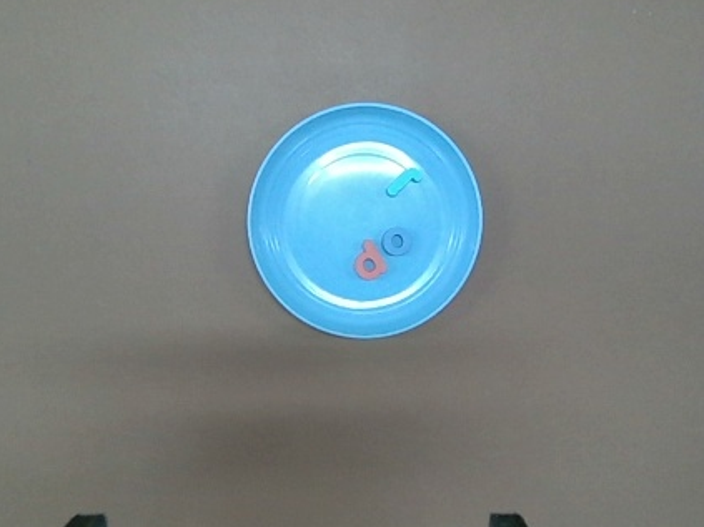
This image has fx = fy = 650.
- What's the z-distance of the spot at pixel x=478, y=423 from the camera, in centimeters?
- Approximately 59.3cm
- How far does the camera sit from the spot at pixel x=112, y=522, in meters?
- Approximately 0.579m
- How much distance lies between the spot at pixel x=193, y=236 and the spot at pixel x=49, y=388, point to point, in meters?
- Approximately 0.188m
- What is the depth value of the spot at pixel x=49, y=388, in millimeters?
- Approximately 564mm
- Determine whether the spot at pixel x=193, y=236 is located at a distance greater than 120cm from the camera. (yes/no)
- No
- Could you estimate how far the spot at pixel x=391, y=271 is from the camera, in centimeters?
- Approximately 56.8cm
